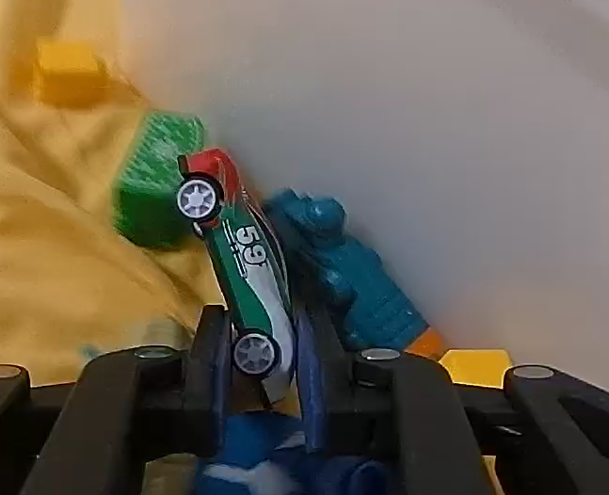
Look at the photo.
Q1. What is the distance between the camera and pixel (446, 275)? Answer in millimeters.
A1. 182 millimeters

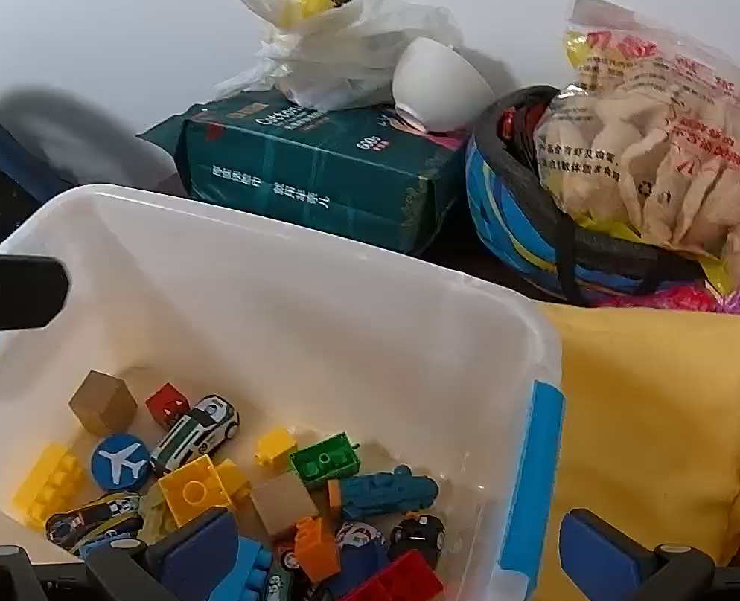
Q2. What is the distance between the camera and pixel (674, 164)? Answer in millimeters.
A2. 357 millimeters

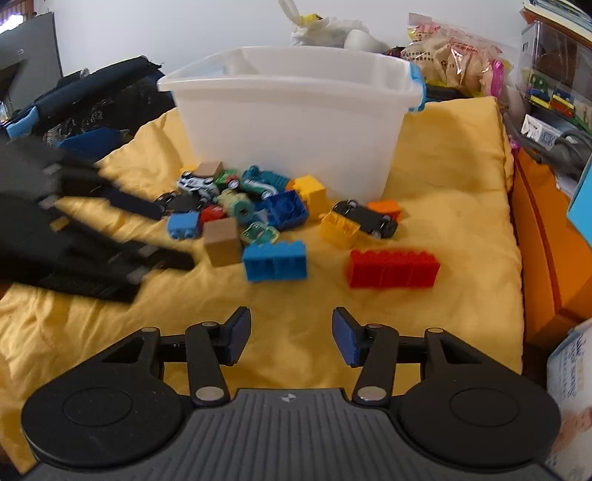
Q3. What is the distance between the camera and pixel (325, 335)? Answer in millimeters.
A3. 186 millimeters

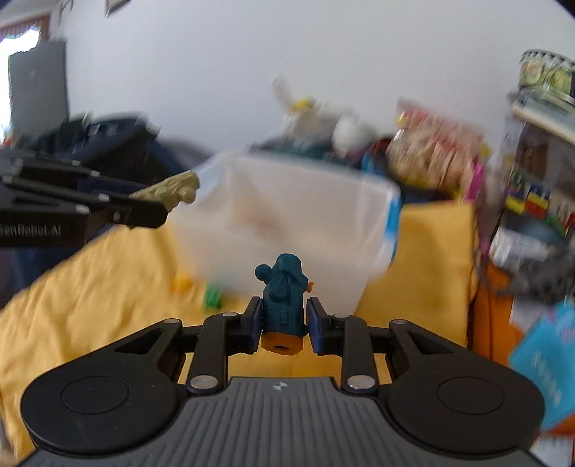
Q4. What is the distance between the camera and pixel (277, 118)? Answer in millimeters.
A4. 790 millimeters

